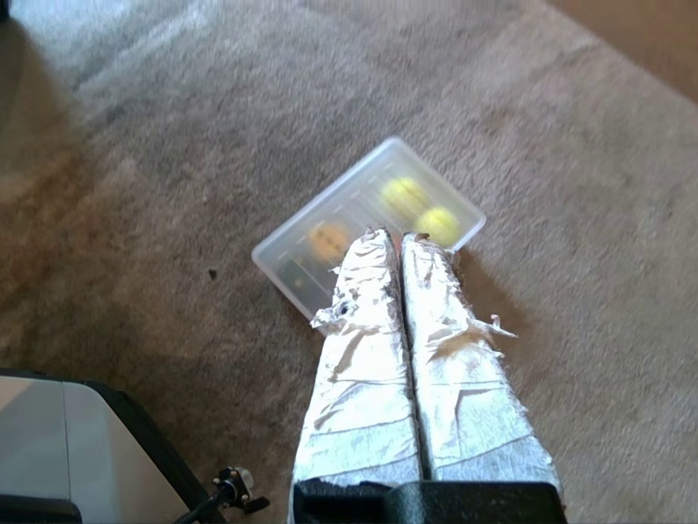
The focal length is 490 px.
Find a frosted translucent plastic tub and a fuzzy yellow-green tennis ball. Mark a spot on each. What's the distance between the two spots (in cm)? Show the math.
Frosted translucent plastic tub: at (391, 193), depth ≈ 67.5 cm
Fuzzy yellow-green tennis ball: at (438, 224), depth ≈ 65.8 cm
Gap in the image plane ≈ 7.6 cm
Depth gap = 67.5 − 65.8 = 1.7 cm
Total distance = √(gap in the image plane² + depth gap²) = √(7.6² + 1.7²) = 7.8 cm
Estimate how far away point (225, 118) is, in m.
0.763
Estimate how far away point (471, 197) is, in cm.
73.6
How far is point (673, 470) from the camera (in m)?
0.637
